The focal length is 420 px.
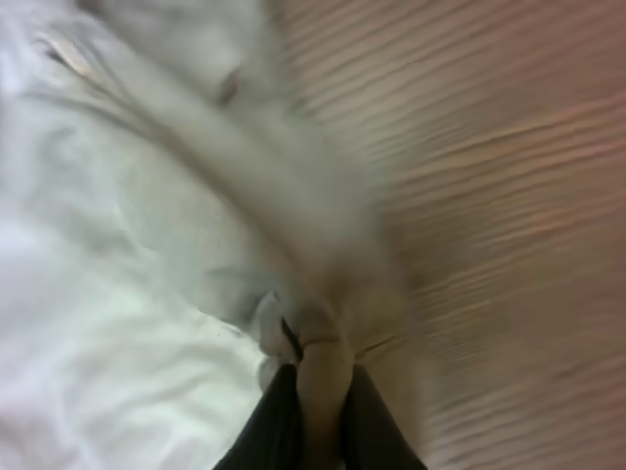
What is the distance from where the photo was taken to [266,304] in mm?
287

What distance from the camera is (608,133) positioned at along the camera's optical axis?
26.6 centimetres

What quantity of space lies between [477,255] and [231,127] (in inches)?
7.31

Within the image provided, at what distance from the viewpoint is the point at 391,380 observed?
0.293 m

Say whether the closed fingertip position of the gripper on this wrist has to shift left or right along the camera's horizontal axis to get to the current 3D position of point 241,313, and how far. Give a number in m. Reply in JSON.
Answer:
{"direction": "left", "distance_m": 0.049}

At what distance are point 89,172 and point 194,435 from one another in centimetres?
19.9

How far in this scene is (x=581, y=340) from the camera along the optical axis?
0.279 m

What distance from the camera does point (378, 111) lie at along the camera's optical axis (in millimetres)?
282

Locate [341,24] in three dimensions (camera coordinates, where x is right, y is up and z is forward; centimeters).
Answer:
(1.9, 14.0, 28.0)

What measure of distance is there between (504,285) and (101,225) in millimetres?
283

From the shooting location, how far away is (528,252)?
27.8cm

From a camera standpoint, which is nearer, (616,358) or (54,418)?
(616,358)

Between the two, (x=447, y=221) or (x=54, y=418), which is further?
(x=54, y=418)

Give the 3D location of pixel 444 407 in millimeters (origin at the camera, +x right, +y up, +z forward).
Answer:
(92, -121, 293)

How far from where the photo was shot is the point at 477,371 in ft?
0.947

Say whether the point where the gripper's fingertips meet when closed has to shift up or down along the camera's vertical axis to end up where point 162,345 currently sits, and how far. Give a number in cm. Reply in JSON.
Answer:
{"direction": "down", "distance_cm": 4.4}

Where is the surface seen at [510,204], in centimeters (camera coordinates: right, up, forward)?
(13.1, 2.0, 27.7)

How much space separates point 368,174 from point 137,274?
0.178 m

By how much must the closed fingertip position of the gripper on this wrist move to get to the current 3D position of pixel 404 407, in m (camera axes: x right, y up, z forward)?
(0.063, -0.087, 0.201)

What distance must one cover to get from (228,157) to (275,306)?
0.105m

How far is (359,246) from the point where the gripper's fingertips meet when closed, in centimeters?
18.9

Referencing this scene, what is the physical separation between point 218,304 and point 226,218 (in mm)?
59

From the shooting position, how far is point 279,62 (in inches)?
11.20

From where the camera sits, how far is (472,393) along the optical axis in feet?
0.952
